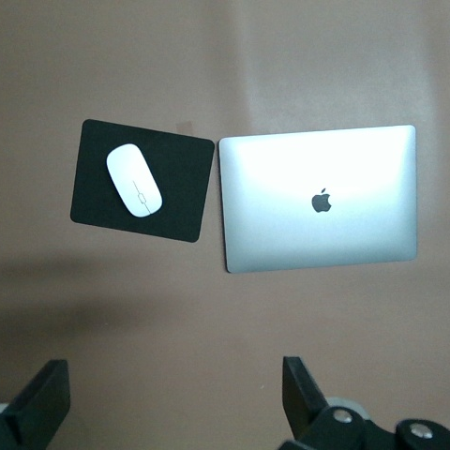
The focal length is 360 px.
Question: If the jaws kept going straight ahead, would they pass within 2 in of the white mouse?
Answer: No

Question: How far forward is the white mouse, measured from the fingertips along where the gripper points, in inches? Digits only.
Answer: 15.4

